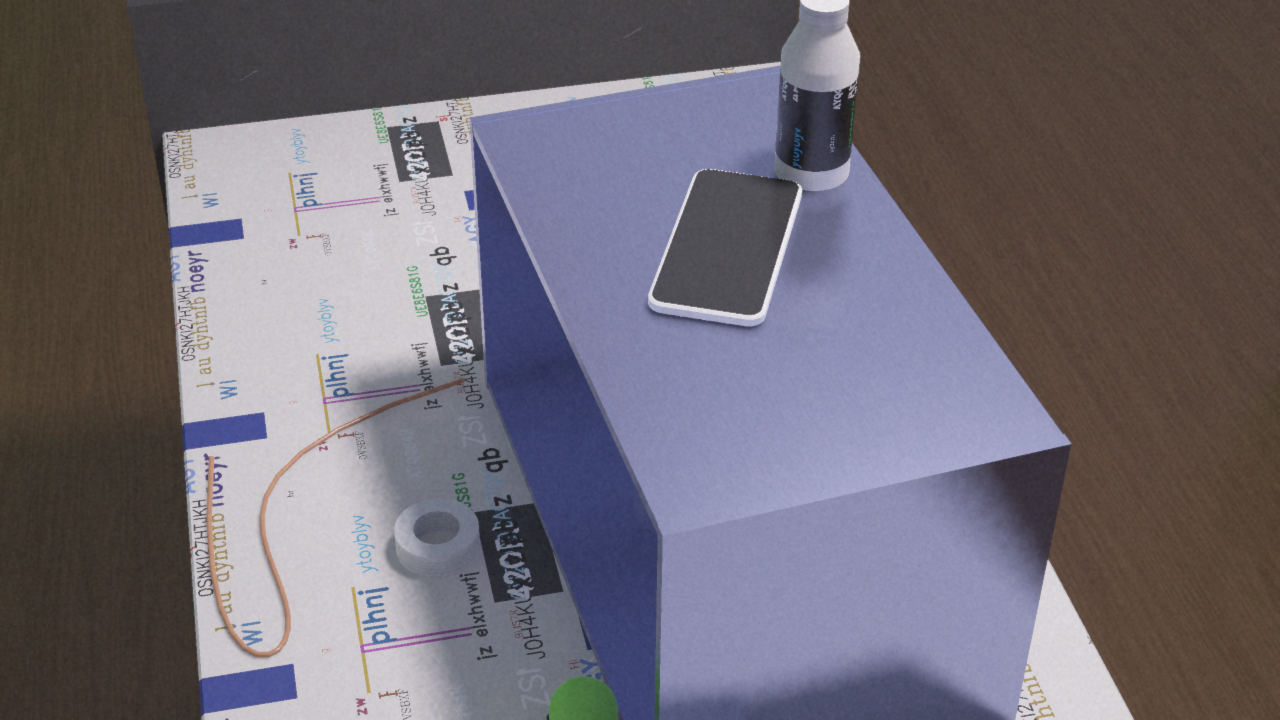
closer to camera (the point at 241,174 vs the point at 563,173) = the point at 563,173
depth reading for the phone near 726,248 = 3.9 feet
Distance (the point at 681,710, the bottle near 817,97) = 1.3 feet
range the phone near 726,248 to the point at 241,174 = 2.1 feet
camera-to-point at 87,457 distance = 8.1 feet
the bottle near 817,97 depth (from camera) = 4.0 feet
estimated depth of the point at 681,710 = 3.6 feet
